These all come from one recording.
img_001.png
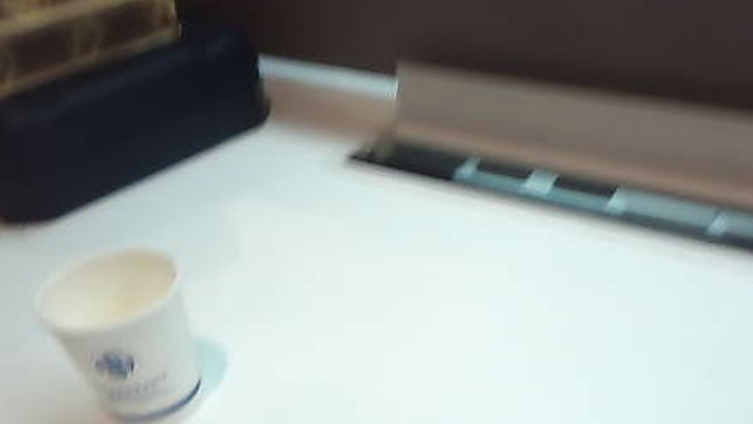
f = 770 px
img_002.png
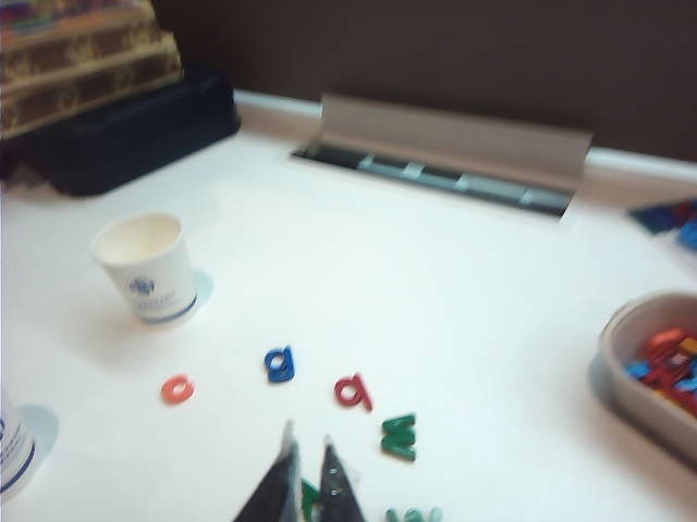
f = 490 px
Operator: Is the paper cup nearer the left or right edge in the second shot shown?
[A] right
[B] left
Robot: B
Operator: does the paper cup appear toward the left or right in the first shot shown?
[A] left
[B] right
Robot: A
